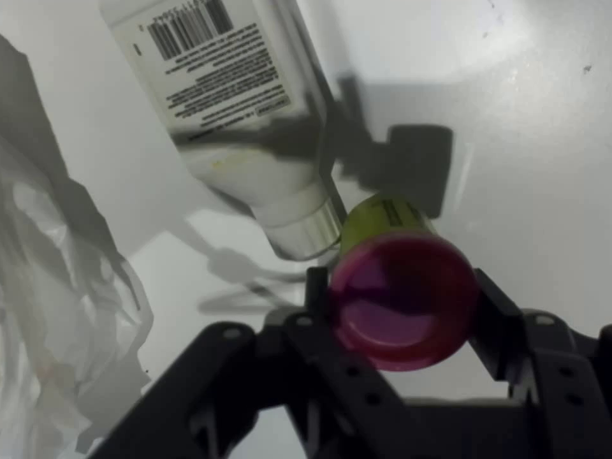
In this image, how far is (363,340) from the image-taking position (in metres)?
0.150

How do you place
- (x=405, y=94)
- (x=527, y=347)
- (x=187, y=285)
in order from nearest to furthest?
(x=527, y=347) → (x=405, y=94) → (x=187, y=285)

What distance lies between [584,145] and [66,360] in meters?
0.250

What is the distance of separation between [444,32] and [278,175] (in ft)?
0.277

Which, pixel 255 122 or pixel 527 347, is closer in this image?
pixel 527 347

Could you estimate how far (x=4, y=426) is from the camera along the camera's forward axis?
0.202 metres

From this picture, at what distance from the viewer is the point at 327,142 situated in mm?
205

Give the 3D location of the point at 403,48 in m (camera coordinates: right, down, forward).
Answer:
(0.038, -0.071, 0.184)

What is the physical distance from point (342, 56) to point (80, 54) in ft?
0.355

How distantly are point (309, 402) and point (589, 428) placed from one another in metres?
0.054

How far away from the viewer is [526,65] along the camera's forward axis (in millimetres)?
183

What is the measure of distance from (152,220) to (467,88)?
157 mm

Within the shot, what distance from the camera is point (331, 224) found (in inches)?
7.65

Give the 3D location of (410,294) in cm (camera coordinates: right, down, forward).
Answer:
(3.3, 2.0, 14.6)

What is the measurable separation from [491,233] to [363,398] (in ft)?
0.512

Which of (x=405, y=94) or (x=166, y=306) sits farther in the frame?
(x=166, y=306)

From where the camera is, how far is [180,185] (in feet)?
0.725

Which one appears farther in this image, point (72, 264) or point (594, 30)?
point (72, 264)

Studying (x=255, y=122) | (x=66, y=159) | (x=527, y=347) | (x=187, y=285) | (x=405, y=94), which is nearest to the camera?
(x=527, y=347)

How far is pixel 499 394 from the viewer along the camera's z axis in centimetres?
27.0

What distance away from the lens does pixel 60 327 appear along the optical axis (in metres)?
0.212

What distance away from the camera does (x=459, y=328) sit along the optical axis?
0.147 m

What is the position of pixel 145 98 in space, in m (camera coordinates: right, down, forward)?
(-0.069, -0.056, 0.202)
